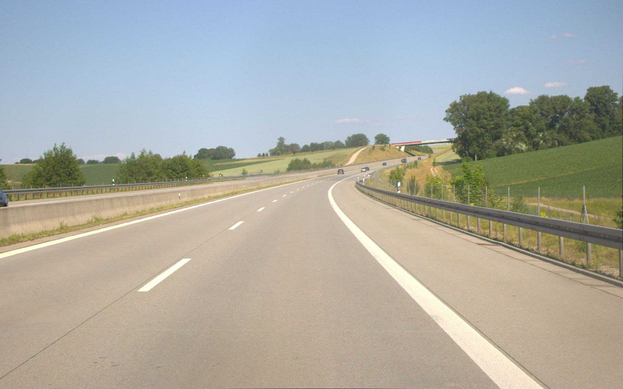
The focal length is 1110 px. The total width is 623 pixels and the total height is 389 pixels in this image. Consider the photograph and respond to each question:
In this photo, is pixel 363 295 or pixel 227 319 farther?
pixel 363 295

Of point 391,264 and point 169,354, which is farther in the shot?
point 391,264

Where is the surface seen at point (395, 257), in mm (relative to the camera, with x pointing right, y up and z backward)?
(1634, -1272, -21221)

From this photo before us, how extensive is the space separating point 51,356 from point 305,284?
22.5ft

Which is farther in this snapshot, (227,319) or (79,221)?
(79,221)

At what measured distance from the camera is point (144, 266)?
60.8ft

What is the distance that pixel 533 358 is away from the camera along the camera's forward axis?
378 inches

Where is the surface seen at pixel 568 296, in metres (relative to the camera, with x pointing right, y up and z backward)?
(3.40, -1.38, -14.58)

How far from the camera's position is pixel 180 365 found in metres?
9.03

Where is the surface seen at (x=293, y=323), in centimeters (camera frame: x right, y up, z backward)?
(-16, -139, -1167)

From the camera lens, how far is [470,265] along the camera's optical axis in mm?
19516

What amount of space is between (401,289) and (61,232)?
15383mm

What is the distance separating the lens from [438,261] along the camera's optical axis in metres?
20.6

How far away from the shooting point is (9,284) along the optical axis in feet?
51.5

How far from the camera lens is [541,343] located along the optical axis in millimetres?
10469

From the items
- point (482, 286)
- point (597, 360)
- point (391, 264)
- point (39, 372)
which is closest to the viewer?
point (39, 372)

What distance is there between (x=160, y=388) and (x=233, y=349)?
1.98 metres

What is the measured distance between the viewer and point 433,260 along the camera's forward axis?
66.9 ft

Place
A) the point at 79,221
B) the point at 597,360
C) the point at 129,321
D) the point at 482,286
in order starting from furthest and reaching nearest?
the point at 79,221 > the point at 482,286 > the point at 129,321 > the point at 597,360

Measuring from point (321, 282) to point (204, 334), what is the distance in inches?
217

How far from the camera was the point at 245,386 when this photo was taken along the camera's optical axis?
811 cm

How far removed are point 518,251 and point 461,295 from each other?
32.3ft

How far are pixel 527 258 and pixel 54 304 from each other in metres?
10.9
